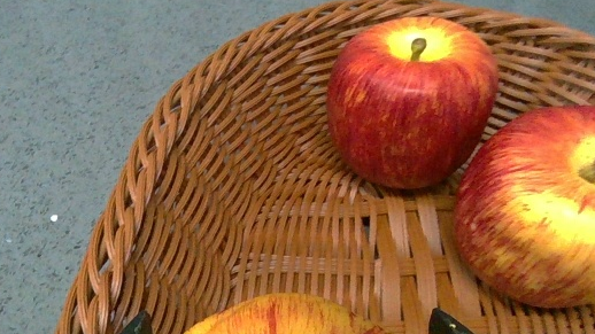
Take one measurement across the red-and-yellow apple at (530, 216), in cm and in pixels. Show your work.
Actual size: about 7.2 cm
Opposite edges: (530, 111), (530, 304)
Size in pixels = 304 - 111 = 193 px
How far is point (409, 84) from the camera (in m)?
0.174
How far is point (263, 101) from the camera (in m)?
0.227
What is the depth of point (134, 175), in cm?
16.7
